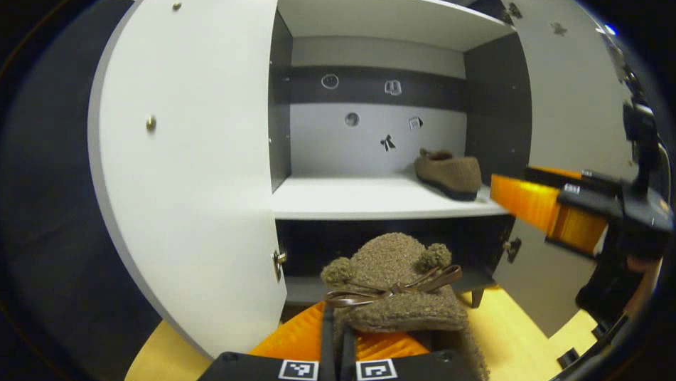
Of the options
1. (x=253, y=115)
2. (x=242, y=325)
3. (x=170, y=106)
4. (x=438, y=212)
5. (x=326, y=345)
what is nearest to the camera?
(x=326, y=345)

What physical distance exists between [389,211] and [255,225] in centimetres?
20.0

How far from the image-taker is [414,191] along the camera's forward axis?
1.497ft

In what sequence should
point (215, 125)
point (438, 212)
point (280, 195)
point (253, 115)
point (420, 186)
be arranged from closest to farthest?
point (215, 125), point (253, 115), point (438, 212), point (280, 195), point (420, 186)

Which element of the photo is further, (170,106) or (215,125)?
(215,125)

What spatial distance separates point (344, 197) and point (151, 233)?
1.111 feet

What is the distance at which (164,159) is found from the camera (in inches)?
4.09

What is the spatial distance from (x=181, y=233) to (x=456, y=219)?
0.667 m

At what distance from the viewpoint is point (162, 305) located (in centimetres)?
8.8

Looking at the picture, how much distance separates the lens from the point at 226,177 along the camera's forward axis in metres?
0.188

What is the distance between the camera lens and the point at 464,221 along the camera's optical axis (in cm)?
56.1

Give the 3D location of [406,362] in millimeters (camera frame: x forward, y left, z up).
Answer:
(59, -26, -73)

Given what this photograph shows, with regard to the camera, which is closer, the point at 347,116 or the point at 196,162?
the point at 196,162

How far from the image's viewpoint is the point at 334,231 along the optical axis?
64.2 cm

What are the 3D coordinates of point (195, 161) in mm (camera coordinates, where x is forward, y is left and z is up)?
(138, 101, 24)

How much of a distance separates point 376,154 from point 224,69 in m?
0.481

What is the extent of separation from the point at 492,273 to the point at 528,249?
13.1 centimetres

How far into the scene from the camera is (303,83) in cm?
52.8

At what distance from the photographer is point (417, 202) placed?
384 millimetres

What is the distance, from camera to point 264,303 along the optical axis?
264 millimetres

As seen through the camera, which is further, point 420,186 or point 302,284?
point 420,186

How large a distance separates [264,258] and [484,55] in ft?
2.275

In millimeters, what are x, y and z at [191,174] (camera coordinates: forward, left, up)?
(134, 102, 13)
